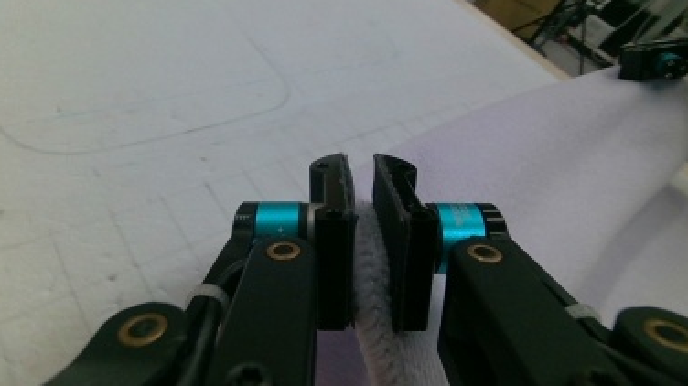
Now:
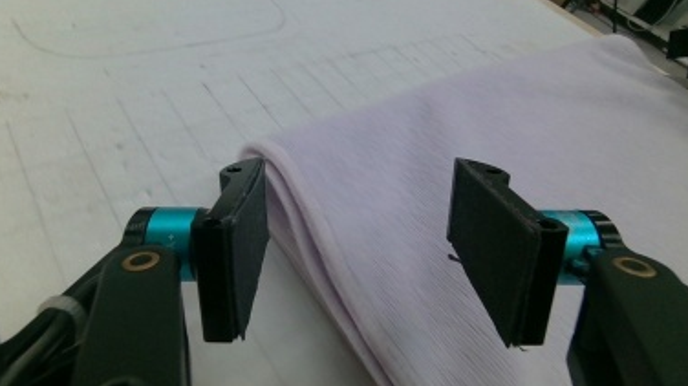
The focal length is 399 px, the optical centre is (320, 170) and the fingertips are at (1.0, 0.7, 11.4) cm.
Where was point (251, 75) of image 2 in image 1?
[257, 169]
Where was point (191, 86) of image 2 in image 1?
[192, 188]
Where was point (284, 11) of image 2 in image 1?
[287, 82]
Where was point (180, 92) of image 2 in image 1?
[180, 196]
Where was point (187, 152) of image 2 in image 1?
[190, 280]
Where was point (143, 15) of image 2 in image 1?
[137, 93]
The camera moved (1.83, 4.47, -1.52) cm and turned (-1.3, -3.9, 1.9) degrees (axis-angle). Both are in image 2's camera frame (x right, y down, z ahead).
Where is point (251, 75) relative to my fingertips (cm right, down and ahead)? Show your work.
Match in image 1: (257, 169)
Lens distortion: small
With the camera's turn undone = (257, 169) rotated by (1.3, 3.9, -1.9) degrees = (284, 162)
Shift in y = 162 - 75 = 87 px
Pixels from centre = 162 - 170 = -8 px
Depth = (focal length * move down - pixels from centre * move ahead) / shift = (399 * 4.47 - (-8) * (-1.52)) / 87 = (1783.53 - 12.16) / 87 = 1771.37 / 87 = 20.4 cm
Right of the camera = (x - centre x) * depth / focal length = (251 - 320) * 20.4 / 399 = -3.5 cm
Down from the camera = (y - centre y) * depth / focal length = (75 - 170) * 20.4 / 399 = -4.9 cm
From the fingertips = (right, down, depth) - fingertips = (-3.5, -4.9, 20.4) - (1.0, 0.7, 11.4) = (-4.5, -5.6, 9.0) cm
Would the fingertips close on that exact spot? no
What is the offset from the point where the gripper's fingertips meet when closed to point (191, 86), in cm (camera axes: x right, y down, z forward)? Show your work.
Match in image 1: (192, 188)
Lens distortion: small
With the camera's turn undone = (192, 188) rotated by (1.3, 3.9, -1.9) degrees = (222, 182)
Shift in y = 182 - 86 = 96 px
Pixels from centre = 182 - 170 = 12 px
Depth = (focal length * move down - pixels from centre * move ahead) / shift = (399 * 4.47 - 12 * (-1.52)) / 96 = (1783.53 - (-18.24)) / 96 = 1801.77 / 96 = 18.8 cm
Right of the camera = (x - centre x) * depth / focal length = (191 - 320) * 18.8 / 399 = -6.1 cm
Down from the camera = (y - centre y) * depth / focal length = (86 - 170) * 18.8 / 399 = -4.0 cm
From the fingertips = (right, down, depth) - fingertips = (-6.1, -4.0, 18.8) - (1.0, 0.7, 11.4) = (-7.1, -4.7, 7.4) cm
Would the fingertips close on that exact spot? no
